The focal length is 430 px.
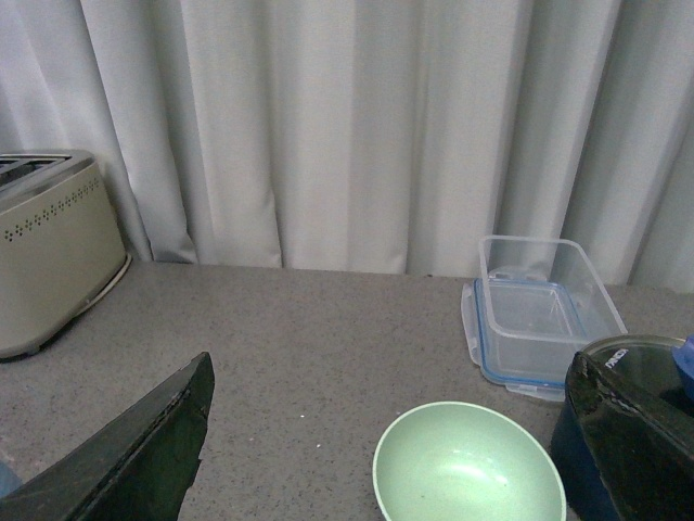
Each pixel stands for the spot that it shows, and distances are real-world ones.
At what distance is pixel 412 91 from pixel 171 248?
406 millimetres

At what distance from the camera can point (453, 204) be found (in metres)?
0.577

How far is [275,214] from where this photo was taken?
0.613m

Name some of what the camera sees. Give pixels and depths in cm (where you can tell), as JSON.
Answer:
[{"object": "green bowl", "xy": [470, 466], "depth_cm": 35.7}, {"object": "clear plastic box", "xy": [539, 314]}]

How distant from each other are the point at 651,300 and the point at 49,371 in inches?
29.84

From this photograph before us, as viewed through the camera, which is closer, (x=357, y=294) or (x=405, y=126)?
(x=405, y=126)

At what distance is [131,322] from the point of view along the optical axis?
0.546 meters

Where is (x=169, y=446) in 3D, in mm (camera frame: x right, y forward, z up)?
(-33, 79, -33)

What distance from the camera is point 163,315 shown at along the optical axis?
558mm

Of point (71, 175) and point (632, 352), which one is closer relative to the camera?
point (632, 352)

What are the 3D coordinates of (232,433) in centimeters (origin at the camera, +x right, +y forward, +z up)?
(-10.7, 39.9, -15.5)

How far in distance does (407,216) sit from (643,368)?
0.321m

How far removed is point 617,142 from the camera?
535 mm

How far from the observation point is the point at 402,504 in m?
0.333

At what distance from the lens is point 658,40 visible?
1.539 ft

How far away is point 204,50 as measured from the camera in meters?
0.493

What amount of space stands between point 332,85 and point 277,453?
401mm
